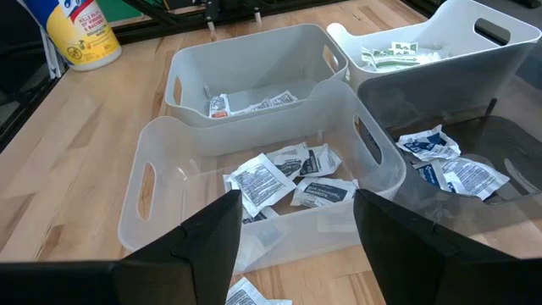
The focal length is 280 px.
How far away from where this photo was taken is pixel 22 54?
0.62 meters

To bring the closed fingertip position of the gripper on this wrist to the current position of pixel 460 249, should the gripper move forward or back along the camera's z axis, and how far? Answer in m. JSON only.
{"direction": "back", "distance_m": 0.048}

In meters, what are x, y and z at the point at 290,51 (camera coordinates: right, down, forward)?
(0.016, -0.143, 0.382)

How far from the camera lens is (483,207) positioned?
16.6cm

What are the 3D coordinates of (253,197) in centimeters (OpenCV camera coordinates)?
(-2.2, 3.9, 24.1)

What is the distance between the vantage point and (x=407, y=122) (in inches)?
11.70

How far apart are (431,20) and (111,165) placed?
18.06 inches

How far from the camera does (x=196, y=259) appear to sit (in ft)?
0.20

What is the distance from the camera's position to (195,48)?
0.36 m

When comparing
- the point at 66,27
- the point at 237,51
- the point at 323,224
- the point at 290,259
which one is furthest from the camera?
the point at 66,27

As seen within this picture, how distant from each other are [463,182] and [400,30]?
0.811ft

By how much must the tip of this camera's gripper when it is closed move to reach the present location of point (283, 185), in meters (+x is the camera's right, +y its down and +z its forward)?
(-0.006, 0.011, 0.140)

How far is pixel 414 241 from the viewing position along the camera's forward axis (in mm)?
68

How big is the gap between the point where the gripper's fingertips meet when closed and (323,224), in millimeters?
77

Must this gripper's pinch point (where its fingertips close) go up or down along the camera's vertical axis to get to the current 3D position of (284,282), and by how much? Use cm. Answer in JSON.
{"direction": "down", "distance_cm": 7.8}

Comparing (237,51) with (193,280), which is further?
(237,51)

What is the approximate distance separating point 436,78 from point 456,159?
0.08 metres

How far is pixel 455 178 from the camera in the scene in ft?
0.73

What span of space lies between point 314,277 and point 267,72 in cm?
28.6

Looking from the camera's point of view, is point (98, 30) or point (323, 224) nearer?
point (323, 224)

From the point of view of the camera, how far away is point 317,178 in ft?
0.83

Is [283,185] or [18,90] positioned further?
[18,90]

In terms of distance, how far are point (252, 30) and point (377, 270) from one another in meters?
0.57

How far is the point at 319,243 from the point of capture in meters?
0.20

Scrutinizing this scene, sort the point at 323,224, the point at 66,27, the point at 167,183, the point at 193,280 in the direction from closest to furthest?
the point at 193,280 < the point at 323,224 < the point at 167,183 < the point at 66,27

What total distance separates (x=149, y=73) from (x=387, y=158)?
1.513ft

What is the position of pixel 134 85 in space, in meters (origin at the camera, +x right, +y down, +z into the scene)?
(-0.247, -0.116, 0.466)
